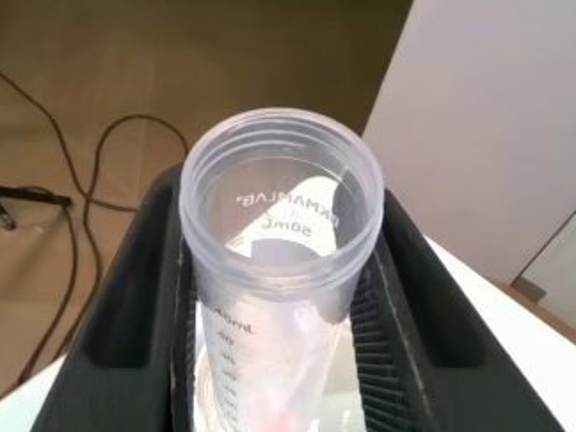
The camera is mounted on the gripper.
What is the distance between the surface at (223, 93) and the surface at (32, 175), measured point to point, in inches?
Approximately 23 in.
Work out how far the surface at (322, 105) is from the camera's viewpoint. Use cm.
Approximately 166 cm.
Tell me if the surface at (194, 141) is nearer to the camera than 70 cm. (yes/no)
No.
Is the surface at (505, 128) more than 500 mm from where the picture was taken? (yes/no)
Yes.
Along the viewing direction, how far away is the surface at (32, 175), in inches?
Approximately 52 in.
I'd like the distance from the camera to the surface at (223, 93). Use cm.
Approximately 162 cm.
